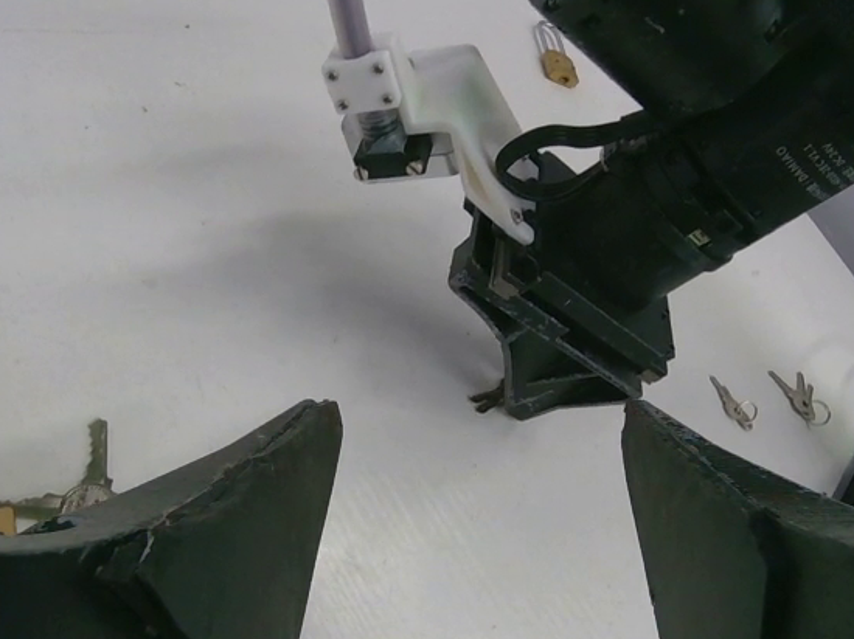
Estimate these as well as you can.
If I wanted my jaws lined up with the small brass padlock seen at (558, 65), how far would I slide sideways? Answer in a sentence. Compared with the fingertips, the small brass padlock seen at (558, 65) sits off to the side by 6.3 cm right.
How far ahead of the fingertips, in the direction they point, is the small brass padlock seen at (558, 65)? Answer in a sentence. Along the tool axis, the small brass padlock seen at (558, 65) sits beyond the tool tip by 42.6 cm.
